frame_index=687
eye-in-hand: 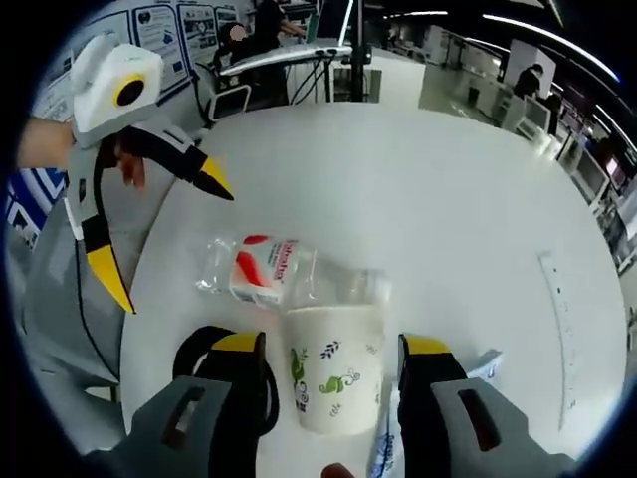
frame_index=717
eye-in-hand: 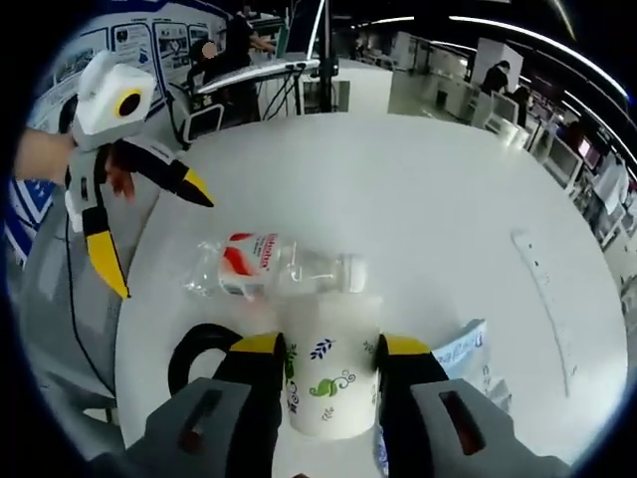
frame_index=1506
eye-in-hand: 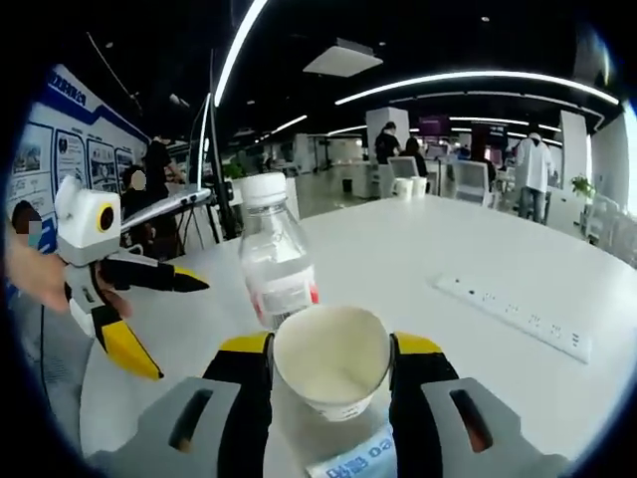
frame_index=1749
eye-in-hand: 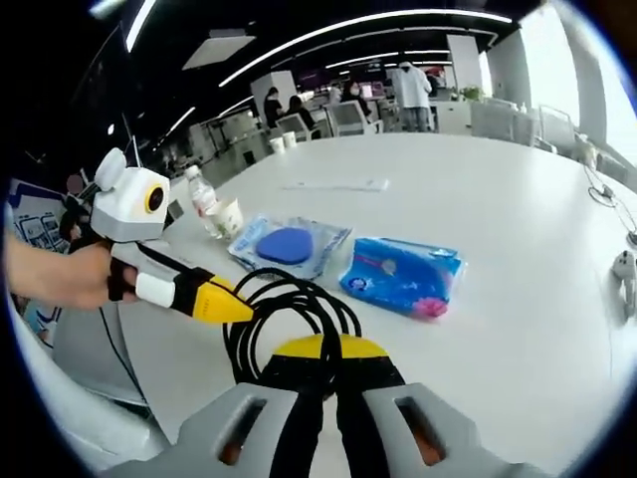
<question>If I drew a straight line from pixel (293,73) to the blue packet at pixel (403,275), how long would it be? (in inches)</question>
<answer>248 inches</answer>
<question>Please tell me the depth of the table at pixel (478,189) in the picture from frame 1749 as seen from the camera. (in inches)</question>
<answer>14 inches</answer>
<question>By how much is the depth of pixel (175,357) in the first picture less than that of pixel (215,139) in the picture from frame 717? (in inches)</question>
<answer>11 inches</answer>
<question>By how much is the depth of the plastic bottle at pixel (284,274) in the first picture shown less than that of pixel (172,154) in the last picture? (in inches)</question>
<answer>139 inches</answer>
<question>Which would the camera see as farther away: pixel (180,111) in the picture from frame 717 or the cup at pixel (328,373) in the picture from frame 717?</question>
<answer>pixel (180,111) in the picture from frame 717</answer>
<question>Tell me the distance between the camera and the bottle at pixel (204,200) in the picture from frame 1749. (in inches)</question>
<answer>15 inches</answer>
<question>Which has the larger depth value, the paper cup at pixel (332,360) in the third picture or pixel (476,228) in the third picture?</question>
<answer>pixel (476,228) in the third picture</answer>
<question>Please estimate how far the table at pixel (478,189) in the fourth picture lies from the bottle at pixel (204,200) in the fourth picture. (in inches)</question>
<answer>23 inches</answer>
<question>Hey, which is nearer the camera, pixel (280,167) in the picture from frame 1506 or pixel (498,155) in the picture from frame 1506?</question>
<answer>pixel (498,155) in the picture from frame 1506</answer>
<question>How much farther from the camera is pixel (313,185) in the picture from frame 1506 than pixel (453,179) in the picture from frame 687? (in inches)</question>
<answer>179 inches</answer>
